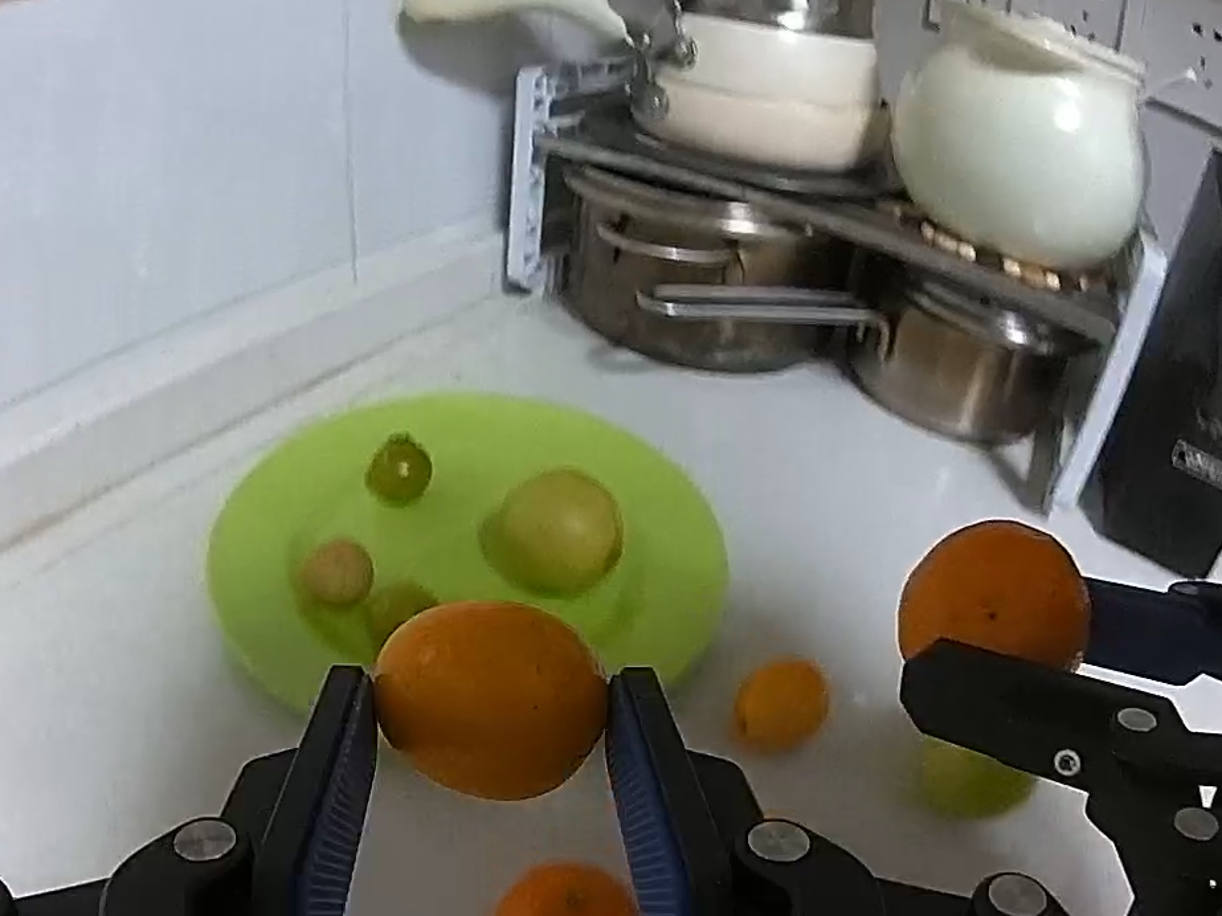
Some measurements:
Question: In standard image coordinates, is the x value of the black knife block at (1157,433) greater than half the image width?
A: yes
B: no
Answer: A

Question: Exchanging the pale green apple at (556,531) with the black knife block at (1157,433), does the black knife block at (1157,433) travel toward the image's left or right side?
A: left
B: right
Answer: A

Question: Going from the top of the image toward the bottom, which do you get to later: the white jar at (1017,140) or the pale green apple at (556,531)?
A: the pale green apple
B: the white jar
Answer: A

